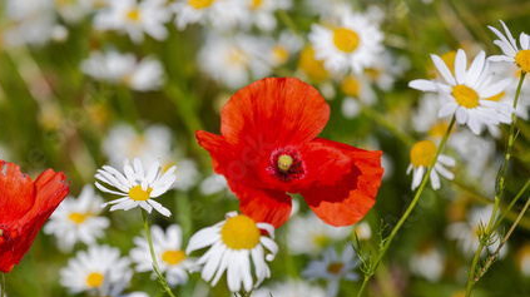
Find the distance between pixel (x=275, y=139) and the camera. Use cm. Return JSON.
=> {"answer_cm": 40.2}
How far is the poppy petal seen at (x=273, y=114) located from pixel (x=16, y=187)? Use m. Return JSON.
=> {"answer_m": 0.106}
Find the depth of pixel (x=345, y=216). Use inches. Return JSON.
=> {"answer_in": 15.0}
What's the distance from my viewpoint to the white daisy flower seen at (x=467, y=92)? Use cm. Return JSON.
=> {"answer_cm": 39.9}
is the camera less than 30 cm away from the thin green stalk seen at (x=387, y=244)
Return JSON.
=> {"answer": false}
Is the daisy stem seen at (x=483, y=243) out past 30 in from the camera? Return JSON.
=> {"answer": false}
